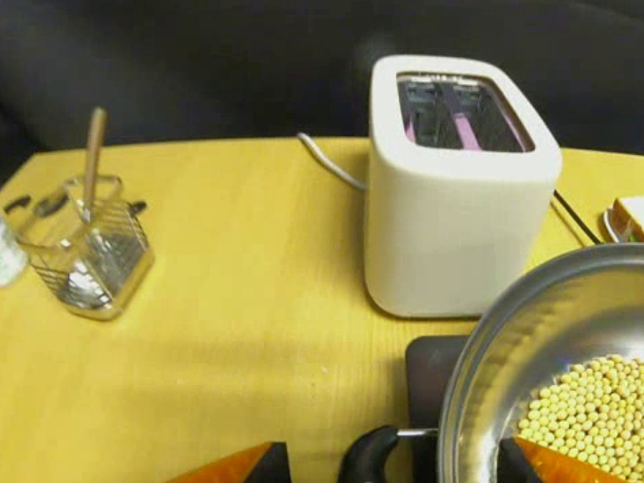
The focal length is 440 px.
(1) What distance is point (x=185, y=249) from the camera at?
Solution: ~0.441 metres
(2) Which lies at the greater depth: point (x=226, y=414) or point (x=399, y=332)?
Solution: Point (x=399, y=332)
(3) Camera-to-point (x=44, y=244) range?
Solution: ~0.328 metres
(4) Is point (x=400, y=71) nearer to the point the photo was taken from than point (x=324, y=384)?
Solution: No
